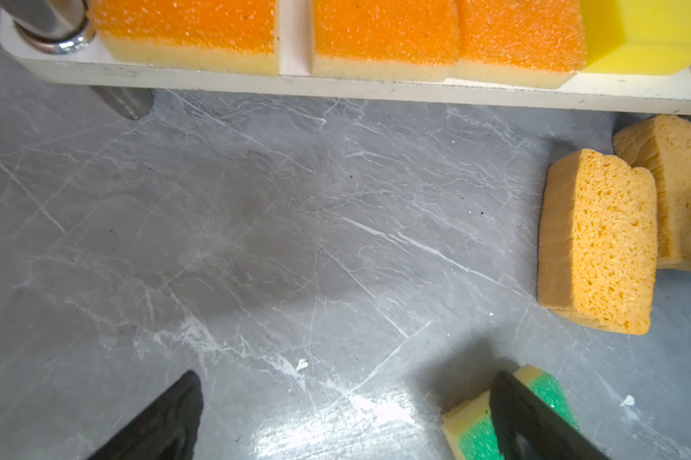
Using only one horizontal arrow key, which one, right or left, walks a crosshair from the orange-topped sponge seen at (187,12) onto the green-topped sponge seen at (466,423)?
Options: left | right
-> right
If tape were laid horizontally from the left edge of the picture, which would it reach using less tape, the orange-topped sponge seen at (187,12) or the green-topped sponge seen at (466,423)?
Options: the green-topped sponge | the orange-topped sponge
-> the orange-topped sponge
